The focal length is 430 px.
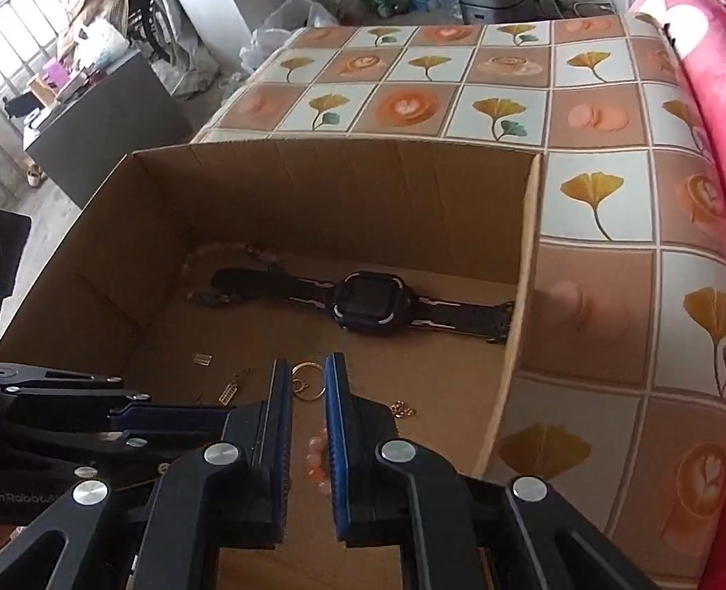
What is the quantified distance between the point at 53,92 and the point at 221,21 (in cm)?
73.7

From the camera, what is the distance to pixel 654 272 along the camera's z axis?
22.9cm

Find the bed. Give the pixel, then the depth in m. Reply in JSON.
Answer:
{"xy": [623, 198], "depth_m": 0.268}

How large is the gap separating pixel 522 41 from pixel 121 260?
50.3 cm

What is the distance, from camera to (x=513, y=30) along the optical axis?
0.46m

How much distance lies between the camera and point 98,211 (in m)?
0.27

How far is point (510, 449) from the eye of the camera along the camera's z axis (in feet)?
0.72

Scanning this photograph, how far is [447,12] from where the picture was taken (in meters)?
1.47

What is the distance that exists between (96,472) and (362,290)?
7.92 inches

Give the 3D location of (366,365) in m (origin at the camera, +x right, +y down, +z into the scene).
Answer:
(0.003, 0.045, 0.268)

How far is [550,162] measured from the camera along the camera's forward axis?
320 millimetres

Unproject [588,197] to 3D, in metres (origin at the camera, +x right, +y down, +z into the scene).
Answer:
(0.172, -0.069, 0.286)

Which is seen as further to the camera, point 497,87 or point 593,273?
point 497,87

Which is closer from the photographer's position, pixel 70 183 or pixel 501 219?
pixel 501 219

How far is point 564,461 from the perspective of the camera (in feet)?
0.66

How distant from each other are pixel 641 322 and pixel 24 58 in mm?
2781

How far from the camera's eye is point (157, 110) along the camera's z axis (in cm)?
132.6
